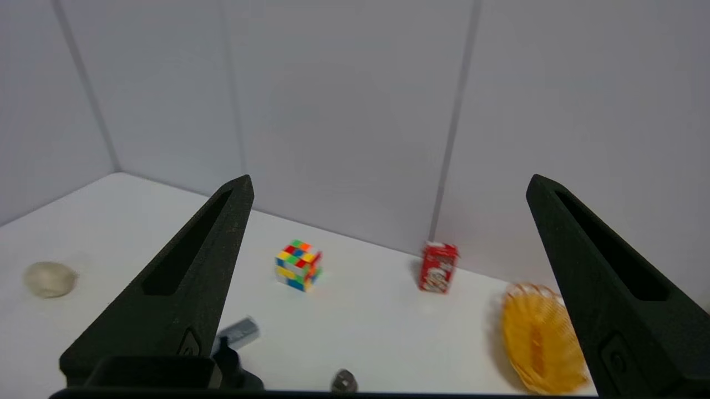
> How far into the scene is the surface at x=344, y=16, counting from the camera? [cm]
51.2 centimetres
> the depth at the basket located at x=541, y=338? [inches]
20.7 inches
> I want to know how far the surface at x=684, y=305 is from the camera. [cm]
7.0 centimetres
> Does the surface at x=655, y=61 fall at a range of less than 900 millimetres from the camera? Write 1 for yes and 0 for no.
1
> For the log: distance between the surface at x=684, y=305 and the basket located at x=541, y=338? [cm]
53.1 centimetres
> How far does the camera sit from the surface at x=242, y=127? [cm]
68.9 centimetres
